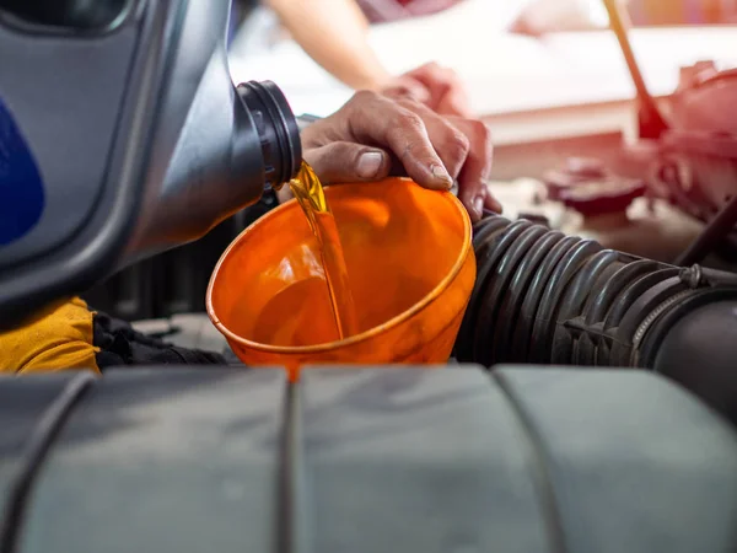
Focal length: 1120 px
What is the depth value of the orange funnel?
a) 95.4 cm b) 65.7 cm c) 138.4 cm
b
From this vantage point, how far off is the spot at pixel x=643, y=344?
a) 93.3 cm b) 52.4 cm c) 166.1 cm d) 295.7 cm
b
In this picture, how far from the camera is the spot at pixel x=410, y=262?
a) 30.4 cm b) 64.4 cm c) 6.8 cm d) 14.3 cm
b
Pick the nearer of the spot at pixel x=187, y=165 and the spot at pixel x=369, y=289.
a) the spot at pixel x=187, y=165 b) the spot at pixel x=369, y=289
a
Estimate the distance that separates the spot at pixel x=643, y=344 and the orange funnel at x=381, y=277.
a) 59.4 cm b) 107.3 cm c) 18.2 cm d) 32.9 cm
c
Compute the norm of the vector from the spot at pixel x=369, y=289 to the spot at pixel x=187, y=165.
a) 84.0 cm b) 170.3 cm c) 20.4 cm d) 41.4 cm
c
